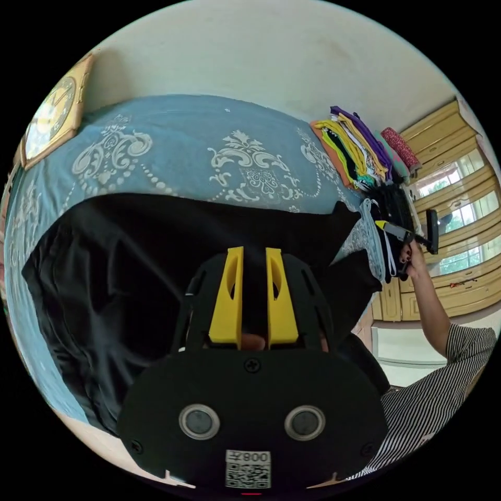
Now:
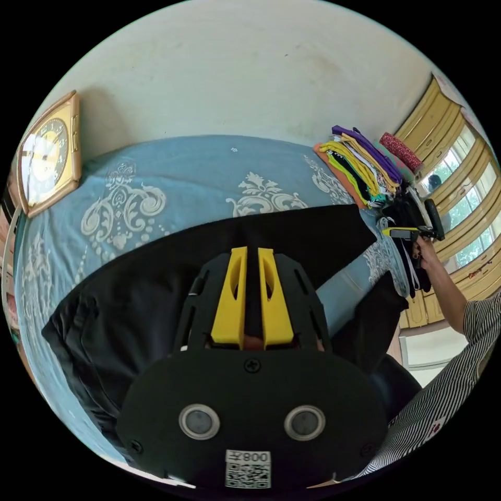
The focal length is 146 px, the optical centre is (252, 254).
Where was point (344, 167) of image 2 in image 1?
[336, 145]
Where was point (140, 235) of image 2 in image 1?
[122, 172]
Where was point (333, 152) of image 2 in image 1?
[328, 129]
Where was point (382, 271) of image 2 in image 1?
[357, 247]
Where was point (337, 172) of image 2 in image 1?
[328, 148]
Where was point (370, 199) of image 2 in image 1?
[357, 178]
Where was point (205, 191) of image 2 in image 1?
[190, 139]
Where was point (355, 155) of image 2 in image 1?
[348, 135]
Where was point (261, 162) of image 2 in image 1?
[251, 124]
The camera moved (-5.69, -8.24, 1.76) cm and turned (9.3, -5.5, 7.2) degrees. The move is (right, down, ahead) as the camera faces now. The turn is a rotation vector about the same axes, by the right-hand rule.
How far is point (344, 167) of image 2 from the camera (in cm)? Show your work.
In image 1: (336, 145)
Lens distortion: too large to triangulate
Depth ≈ 65.9 cm
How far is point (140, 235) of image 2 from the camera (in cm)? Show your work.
In image 1: (122, 172)
Lens distortion: too large to triangulate
Depth ≈ 30.1 cm
